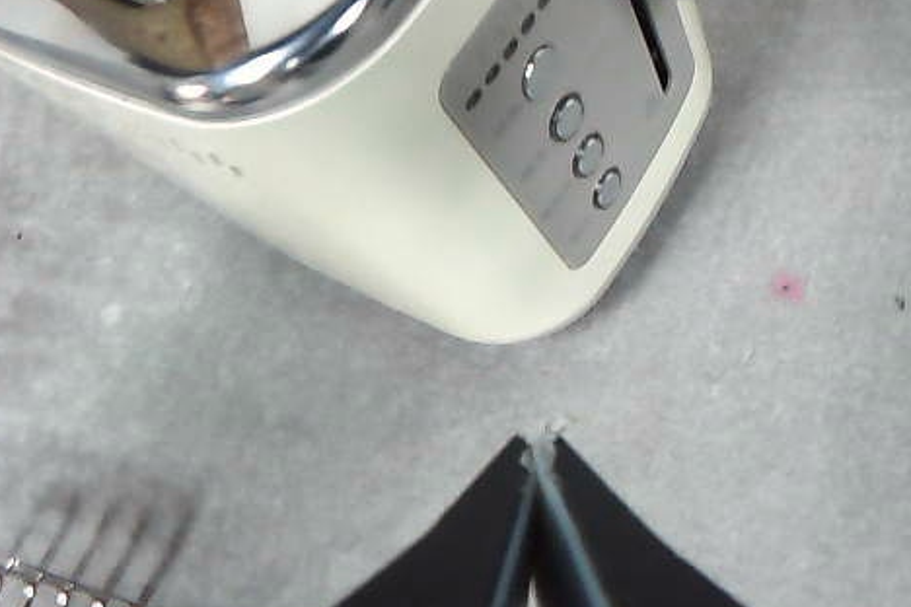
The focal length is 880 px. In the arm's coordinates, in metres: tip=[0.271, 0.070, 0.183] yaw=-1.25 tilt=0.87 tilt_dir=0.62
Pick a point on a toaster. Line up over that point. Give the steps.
Toaster: at (409, 43)
Going straight down, the gripper lands at: (722, 591)
Offset right in the picture ≈ -0.032 m
Offset up in the picture ≈ 0.090 m
Picture right, in the arm's axes = (cos(yaw), sin(yaw)) = (cos(-1.25), sin(-1.25)) = (0.315, -0.949)
Picture up, in the arm's axes = (-sin(yaw), cos(yaw)) = (0.949, 0.315)
Move = offset right * picture right + offset up * picture up = -0.032 * (0.315, -0.949) + 0.090 * (0.949, 0.315) = (0.075, 0.059) m
New position = tip + move = (0.271, 0.070) + (0.075, 0.059) = (0.346, 0.129) m
Length of the move = sqrt(0.075^2 + 0.059^2) = 0.095 m
Lined up before the move (within 0.02 m)? 0.095 >= 0.02, so no
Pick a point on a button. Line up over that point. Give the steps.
Button: at (569, 111)
Going straight down, the gripper lands at: (722, 591)
Offset right in the picture ≈ -0.016 m
Offset up in the picture ≈ 0.111 m
Picture right, in the arm's axes = (cos(yaw), sin(yaw)) = (cos(-1.25), sin(-1.25)) = (0.315, -0.949)
Picture up, in the arm's axes = (-sin(yaw), cos(yaw)) = (0.949, 0.315)
Move = offset right * picture right + offset up * picture up = -0.016 * (0.315, -0.949) + 0.111 * (0.949, 0.315) = (0.100, 0.050) m
New position = tip + move = (0.271, 0.070) + (0.100, 0.050) = (0.371, 0.120) m
Length of the move = sqrt(0.100^2 + 0.050^2) = 0.112 m
Lined up before the move (within 0.02 m)? 0.112 >= 0.02, so no
